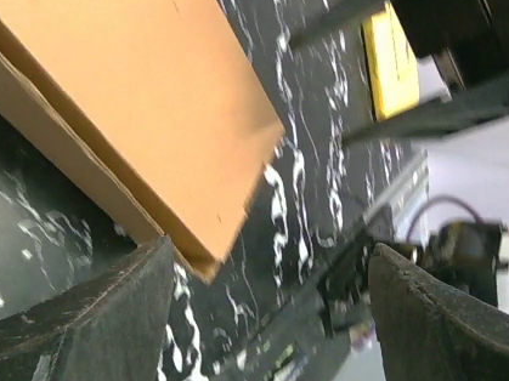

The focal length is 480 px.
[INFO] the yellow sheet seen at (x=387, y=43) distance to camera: 0.536 m.
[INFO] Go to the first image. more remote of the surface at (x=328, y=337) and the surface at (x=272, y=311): The surface at (x=328, y=337).
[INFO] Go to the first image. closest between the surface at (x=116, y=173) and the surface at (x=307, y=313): The surface at (x=116, y=173).
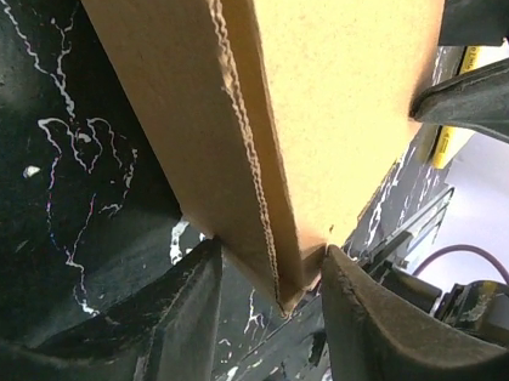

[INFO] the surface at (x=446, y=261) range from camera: 0.709 m.
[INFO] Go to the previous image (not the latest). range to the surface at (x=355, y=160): 0.510 m.
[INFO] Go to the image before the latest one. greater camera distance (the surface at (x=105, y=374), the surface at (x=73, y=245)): The surface at (x=73, y=245).
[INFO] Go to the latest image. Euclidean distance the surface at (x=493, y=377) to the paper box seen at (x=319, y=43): 0.080 m.
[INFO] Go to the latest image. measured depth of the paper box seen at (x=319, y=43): 0.101 m.
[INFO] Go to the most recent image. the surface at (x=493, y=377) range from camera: 0.036 m.
